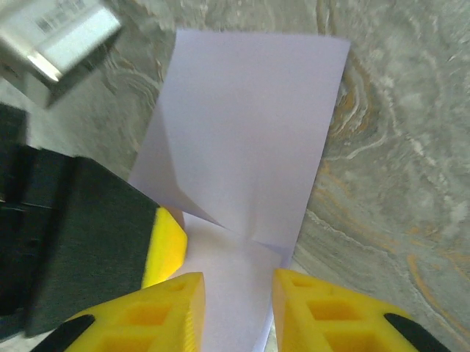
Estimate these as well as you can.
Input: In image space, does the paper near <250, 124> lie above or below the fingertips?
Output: above
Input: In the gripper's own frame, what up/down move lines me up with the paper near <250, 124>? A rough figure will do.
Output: 3 centimetres up
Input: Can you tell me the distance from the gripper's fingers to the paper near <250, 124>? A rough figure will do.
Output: 9 centimetres
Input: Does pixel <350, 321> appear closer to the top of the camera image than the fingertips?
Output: no
